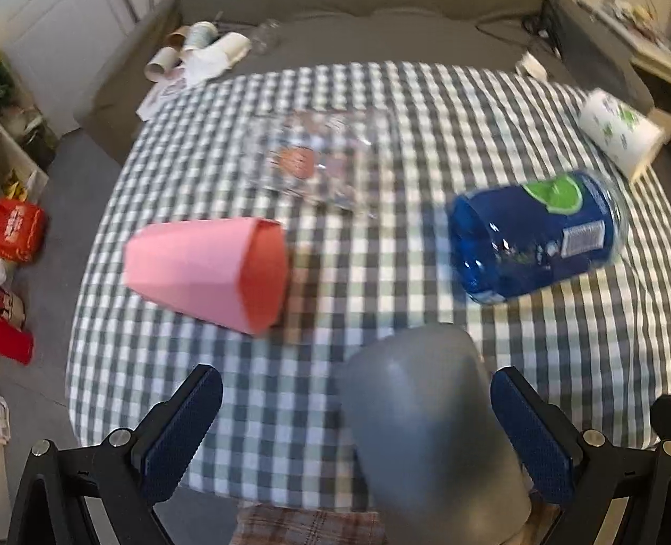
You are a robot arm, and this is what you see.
Query: Locate a pink cup with one point. It may not be in the frame, in which case answer "unknown".
Result: (x=209, y=274)
Query: Guess how far the checked table at (x=421, y=125) is from the lens. Reply in plain English. It may not be in the frame, in which case answer "unknown".
Result: 260 millimetres, roughly.
Query: Give a pixel on a grey cup, and its distance along the optical axis in mm. It may not be in the frame, in which case answer "unknown".
Result: (x=435, y=443), 114 millimetres
